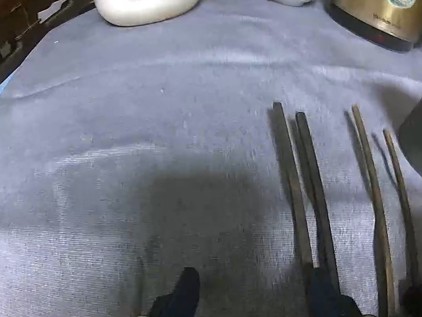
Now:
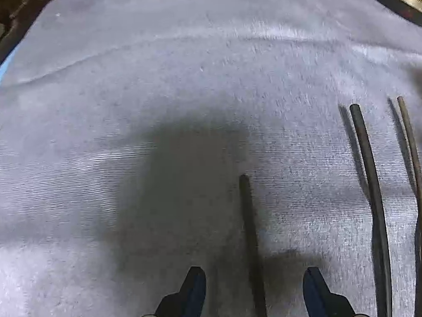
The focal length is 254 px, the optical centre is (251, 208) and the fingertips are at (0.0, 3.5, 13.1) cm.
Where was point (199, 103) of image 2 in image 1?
[162, 119]
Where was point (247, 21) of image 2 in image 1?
[212, 49]
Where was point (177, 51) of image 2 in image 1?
[148, 76]
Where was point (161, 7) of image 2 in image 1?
[140, 39]
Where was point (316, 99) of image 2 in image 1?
[265, 112]
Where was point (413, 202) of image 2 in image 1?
[369, 207]
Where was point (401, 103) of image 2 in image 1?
[356, 112]
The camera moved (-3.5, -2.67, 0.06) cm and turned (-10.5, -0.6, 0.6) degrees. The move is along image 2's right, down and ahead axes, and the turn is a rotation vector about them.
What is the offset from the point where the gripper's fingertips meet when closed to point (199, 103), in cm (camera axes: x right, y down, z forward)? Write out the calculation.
In image 1: (162, 119)
Lens distortion: too large to triangulate
Estimated depth: about 16.1 cm
Right of the camera: about -3.5 cm
Down from the camera: about -7.2 cm
Offset = (right, down, depth) - fingertips = (-3.5, -7.2, 16.1) - (0.0, 3.5, 13.1) = (-3.5, -10.7, 3.0) cm
Between the fingers? no
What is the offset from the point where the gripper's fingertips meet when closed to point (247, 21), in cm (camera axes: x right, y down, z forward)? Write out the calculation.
In image 1: (212, 49)
Lens distortion: too large to triangulate
Estimated depth: about 18.7 cm
Right of the camera: about -0.3 cm
Down from the camera: about -17.0 cm
Offset = (right, down, depth) - fingertips = (-0.3, -17.0, 18.7) - (0.0, 3.5, 13.1) = (-0.3, -20.5, 5.6) cm
Between the fingers? no
